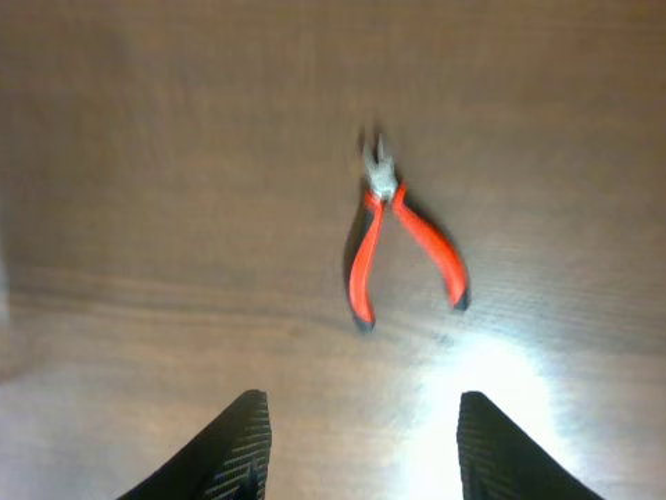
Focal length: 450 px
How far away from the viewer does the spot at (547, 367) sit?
About 28.1 cm from the camera.
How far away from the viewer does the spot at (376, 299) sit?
About 27.6 cm from the camera.
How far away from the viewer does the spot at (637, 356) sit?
About 27.4 cm from the camera.
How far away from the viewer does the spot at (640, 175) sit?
About 24.1 cm from the camera.
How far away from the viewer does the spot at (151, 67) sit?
About 24.7 cm from the camera.
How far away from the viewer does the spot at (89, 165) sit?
About 26.7 cm from the camera.
